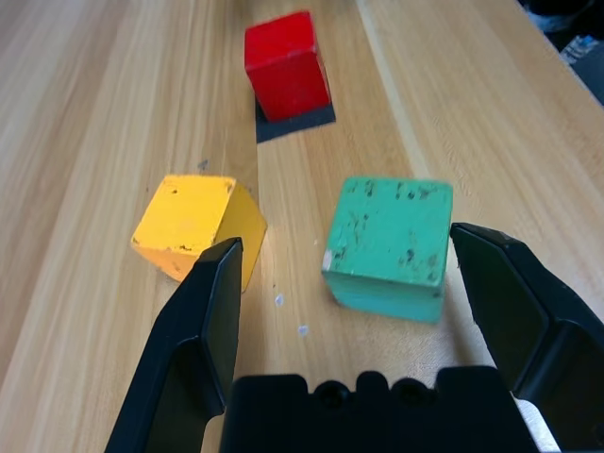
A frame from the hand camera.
Q: To pick up the green block located at (389, 246), how wide is it across in cm? No need to be exact. Just the number.
A: 4
